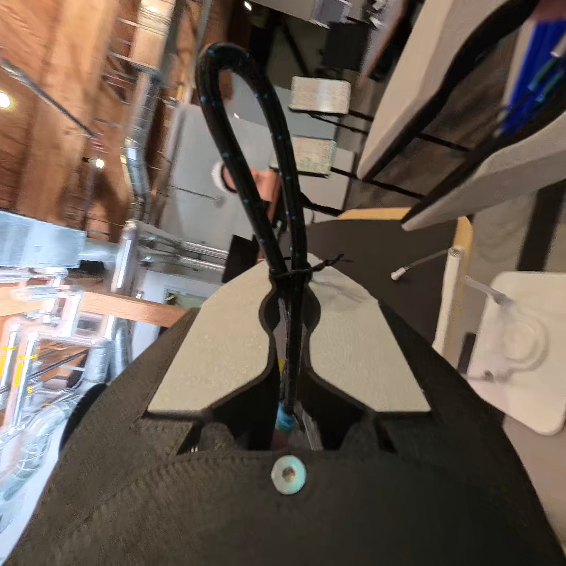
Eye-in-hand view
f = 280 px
Looking through the camera, the spot at (138, 265) is about 3.086 metres away.
Checking the spot at (288, 373) against the spot at (116, 266), the one with less depth is the spot at (288, 373).
In camera coordinates, the spot at (378, 345) has a depth of 0.079 metres.
The distance between the lens and the spot at (373, 189) is 3.590 metres.
Ranking the spot at (450, 454) and the spot at (559, 308) by depth, the farther comes out as the spot at (559, 308).
